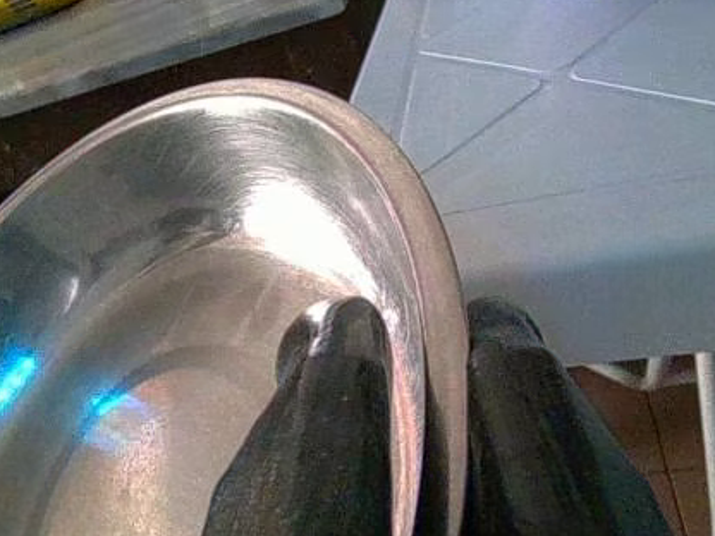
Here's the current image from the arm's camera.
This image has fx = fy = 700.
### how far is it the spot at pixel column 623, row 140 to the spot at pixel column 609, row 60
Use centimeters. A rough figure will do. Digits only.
7

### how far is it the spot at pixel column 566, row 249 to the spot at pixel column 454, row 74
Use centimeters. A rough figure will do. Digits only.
16

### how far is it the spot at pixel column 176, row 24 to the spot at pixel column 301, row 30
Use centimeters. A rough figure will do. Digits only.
14

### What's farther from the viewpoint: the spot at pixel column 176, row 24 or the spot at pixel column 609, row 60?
spot at pixel column 176, row 24

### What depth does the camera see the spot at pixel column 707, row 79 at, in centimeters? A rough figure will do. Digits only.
24

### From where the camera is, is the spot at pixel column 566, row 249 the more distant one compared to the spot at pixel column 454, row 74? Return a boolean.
False

